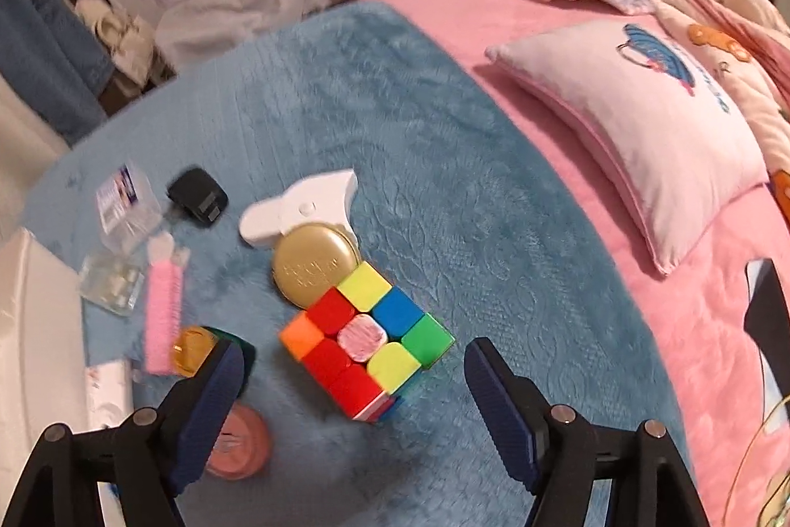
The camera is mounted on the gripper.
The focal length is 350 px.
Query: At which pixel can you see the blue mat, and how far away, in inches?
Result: (406, 121), 10.8 inches
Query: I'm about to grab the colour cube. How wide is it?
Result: Around 2.1 inches
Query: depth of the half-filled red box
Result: Not in this picture
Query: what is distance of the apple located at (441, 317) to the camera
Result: Apple not visible
